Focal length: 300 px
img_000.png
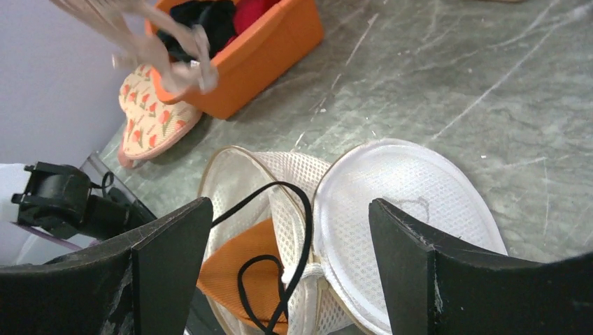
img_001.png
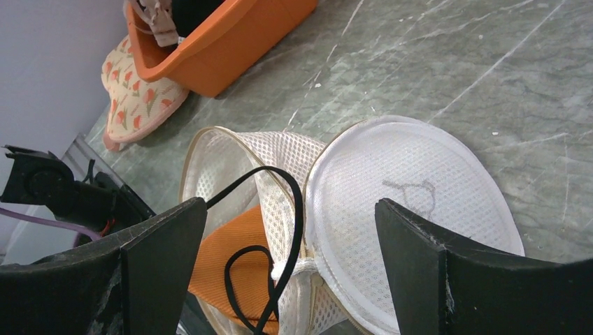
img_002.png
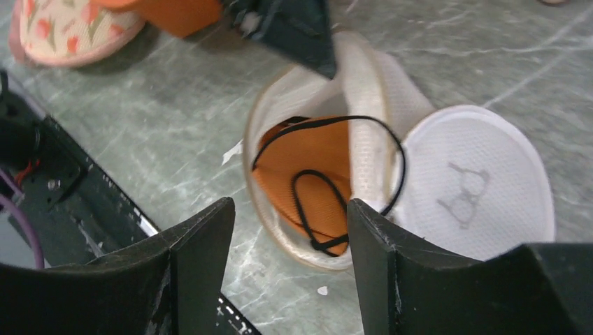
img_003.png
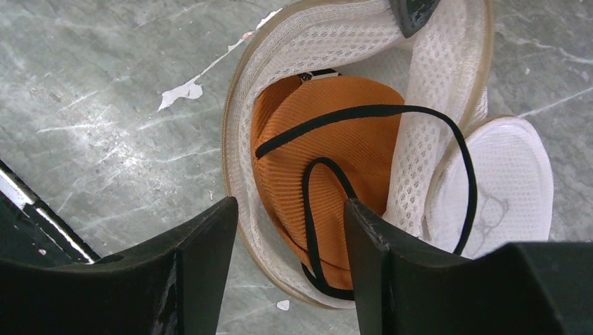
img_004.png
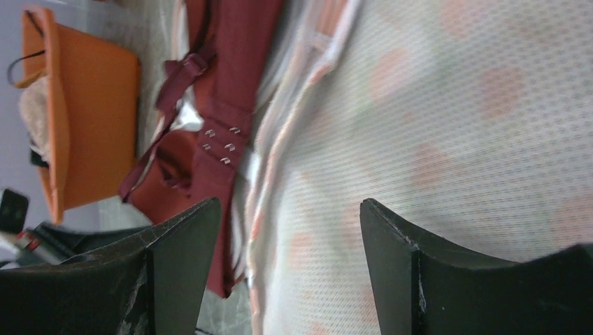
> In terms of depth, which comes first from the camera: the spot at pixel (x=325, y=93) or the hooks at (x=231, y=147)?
the spot at pixel (x=325, y=93)
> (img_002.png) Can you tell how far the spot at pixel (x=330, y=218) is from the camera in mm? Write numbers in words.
two hundred forty-eight millimetres
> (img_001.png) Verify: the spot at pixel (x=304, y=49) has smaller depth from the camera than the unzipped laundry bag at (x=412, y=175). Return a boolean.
false
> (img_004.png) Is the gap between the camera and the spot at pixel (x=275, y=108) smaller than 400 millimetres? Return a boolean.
true
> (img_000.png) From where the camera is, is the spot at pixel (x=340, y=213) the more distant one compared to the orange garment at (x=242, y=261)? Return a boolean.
false
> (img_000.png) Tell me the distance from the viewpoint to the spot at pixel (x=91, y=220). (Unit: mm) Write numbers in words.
four hundred forty-five millimetres
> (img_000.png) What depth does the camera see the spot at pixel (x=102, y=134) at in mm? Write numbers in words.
seven hundred seven millimetres
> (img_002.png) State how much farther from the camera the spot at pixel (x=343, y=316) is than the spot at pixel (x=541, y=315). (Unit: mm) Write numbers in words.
two hundred fifty-five millimetres
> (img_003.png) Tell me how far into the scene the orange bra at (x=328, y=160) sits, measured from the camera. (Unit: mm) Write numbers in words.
one hundred fifty-seven millimetres
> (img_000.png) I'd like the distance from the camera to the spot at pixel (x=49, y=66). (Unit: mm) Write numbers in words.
six hundred two millimetres
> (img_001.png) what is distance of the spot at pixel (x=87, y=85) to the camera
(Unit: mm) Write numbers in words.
six hundred fifty-one millimetres
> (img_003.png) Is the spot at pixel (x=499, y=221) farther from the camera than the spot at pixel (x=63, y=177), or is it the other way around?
the spot at pixel (x=499, y=221)
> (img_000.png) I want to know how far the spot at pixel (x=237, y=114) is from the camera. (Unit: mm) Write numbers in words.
four hundred ninety-nine millimetres
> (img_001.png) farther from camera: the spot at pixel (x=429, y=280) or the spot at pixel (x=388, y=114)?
the spot at pixel (x=388, y=114)
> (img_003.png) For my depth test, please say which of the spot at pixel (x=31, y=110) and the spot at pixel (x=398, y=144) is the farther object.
the spot at pixel (x=31, y=110)
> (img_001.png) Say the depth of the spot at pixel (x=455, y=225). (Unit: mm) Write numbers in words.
two hundred nine millimetres
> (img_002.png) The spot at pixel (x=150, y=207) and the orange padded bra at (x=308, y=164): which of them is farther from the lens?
the spot at pixel (x=150, y=207)
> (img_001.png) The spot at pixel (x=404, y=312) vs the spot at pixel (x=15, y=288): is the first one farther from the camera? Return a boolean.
true
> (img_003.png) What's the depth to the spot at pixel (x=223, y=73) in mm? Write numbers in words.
two hundred nineteen millimetres
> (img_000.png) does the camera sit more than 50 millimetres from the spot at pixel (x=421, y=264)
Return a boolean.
true
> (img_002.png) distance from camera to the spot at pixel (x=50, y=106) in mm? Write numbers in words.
four hundred eighteen millimetres
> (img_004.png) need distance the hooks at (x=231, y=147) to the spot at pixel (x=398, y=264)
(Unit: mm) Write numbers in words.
one hundred seventy-five millimetres
